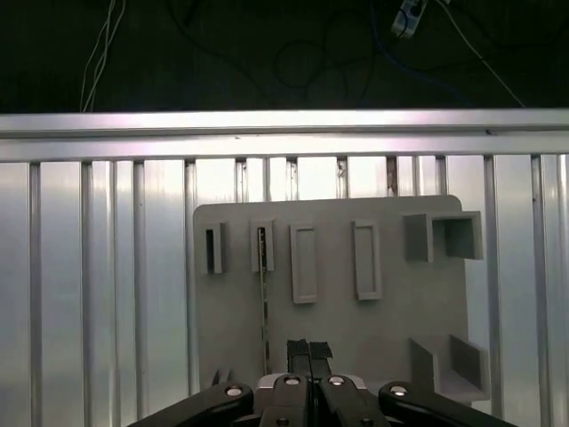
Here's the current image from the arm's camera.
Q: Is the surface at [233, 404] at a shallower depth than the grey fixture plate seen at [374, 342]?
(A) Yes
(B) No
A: A
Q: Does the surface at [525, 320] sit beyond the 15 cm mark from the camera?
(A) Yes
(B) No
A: A
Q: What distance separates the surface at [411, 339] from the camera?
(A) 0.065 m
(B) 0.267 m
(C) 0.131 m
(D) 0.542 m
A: B
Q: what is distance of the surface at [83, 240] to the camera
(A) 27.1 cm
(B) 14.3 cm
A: A
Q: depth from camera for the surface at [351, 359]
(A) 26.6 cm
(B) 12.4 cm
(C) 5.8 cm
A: A
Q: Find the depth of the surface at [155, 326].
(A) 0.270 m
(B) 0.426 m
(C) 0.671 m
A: A
